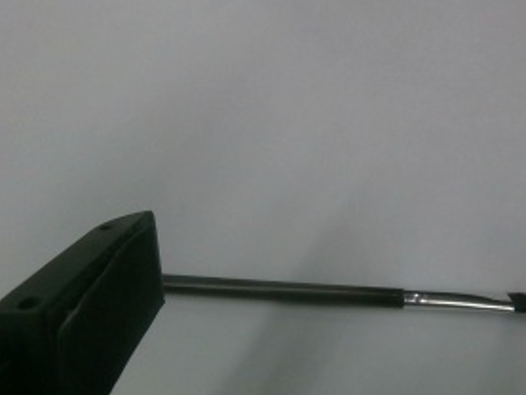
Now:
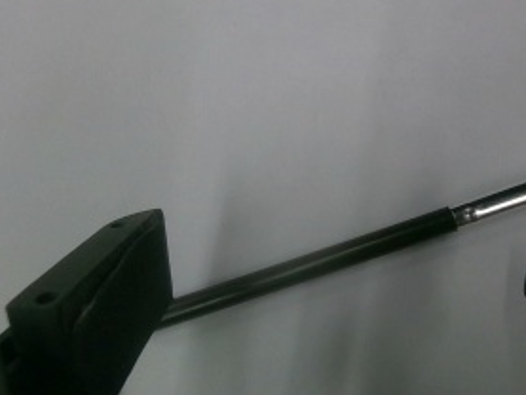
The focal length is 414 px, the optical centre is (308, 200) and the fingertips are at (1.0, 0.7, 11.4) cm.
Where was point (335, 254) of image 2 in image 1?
[301, 289]
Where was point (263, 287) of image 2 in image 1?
[232, 291]
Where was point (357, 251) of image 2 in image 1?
[318, 293]
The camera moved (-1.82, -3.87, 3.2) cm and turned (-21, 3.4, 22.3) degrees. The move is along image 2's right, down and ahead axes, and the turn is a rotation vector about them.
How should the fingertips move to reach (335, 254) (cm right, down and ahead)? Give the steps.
In image 1: (301, 289)
Lens distortion: small
Without the rotation = (301, 289) rotated by (21, -3.4, -22.3) degrees = (282, 140)
Disparity in y = 140 - 254 = -114 px
Pixels from centre = 140 - 200 = -60 px
Depth = (focal length * move down - pixels from centre * move ahead) / disparity = (414 * (-3.87) - (-60) * 3.2) / (-114) = (-1602.18 - (-192)) / (-114) = -1410.18 / (-114) = 12.4 cm
Right of the camera = (x - centre x) * depth / focal length = (335 - 308) * 12.4 / 414 = 0.8 cm
Down from the camera = (y - centre y) * depth / focal length = (254 - 200) * 12.4 / 414 = 1.6 cm
From the fingertips = (right, down, depth) - fingertips = (0.8, 1.6, 12.4) - (1.0, 0.7, 11.4) = (-0.2, 0.9, 1.0) cm
Between the fingers? maybe
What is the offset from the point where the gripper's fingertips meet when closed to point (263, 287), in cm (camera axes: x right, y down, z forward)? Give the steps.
In image 1: (232, 291)
Lens distortion: small
Without the rotation = (232, 291) rotated by (21, -3.4, -22.3) degrees = (220, 168)
Disparity in y = 168 - 287 = -119 px
Pixels from centre = 168 - 200 = -32 px
Depth = (focal length * move down - pixels from centre * move ahead) / disparity = (414 * (-3.87) - (-32) * 3.2) / (-119) = (-1602.18 - (-102.4)) / (-119) = -1499.78 / (-119) = 12.6 cm
Right of the camera = (x - centre x) * depth / focal length = (263 - 308) * 12.6 / 414 = -1.4 cm
Down from the camera = (y - centre y) * depth / focal length = (287 - 200) * 12.6 / 414 = 2.6 cm
From the fingertips = (right, down, depth) - fingertips = (-1.4, 2.6, 12.6) - (1.0, 0.7, 11.4) = (-2.4, 1.9, 1.2) cm
Between the fingers? no
